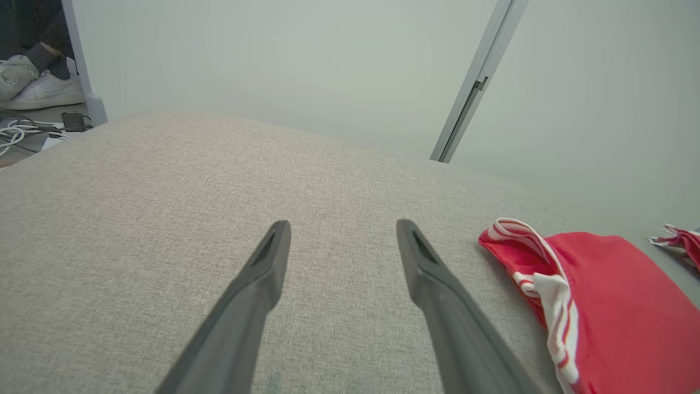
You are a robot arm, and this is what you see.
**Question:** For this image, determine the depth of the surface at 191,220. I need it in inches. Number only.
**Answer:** 8.7

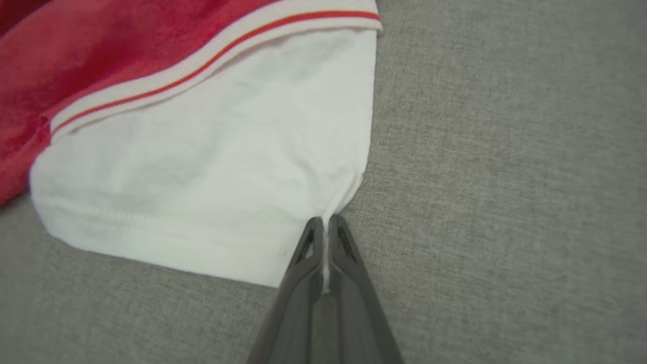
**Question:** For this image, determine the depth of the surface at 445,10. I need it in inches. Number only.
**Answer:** 4.8

